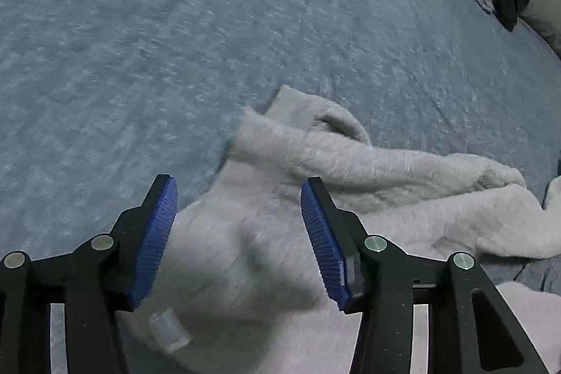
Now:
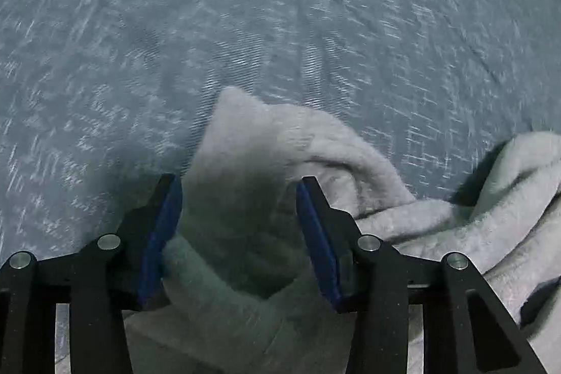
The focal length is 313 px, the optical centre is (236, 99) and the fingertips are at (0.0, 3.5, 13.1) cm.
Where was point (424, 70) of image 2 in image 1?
[393, 105]
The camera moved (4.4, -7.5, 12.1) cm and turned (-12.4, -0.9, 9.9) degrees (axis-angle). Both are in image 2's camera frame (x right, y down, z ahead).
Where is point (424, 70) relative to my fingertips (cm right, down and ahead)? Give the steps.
Same point in image 1: (393, 105)
Lens distortion: noticeable, but triangulation still works here
Corrected for the turn = (393, 105) rotated by (12.4, 0.9, -9.9) degrees = (397, 8)
Parallax in y = 8 − 70 = -62 px
Pixels from centre = 8 − 99 = -91 px
Depth = (focal length × move down − pixels from centre × move ahead) ÷ parallax = (313 × (-7.5) − (-91) × 12.1) ÷ (-62) = (-2347.5 − (-1101.1)) ÷ (-62) = -1246.4 ÷ (-62) = 20.1 cm
Right of the camera ≈ 14.0 cm
Down from the camera ≈ -2.2 cm
From the fingertips = (right, down, depth) − fingertips = (14.0, -2.2, 20.1) − (0.0, 3.5, 13.1) = (14.0, -5.7, 7.0) cm
Would the fingertips close on that exact spot? no
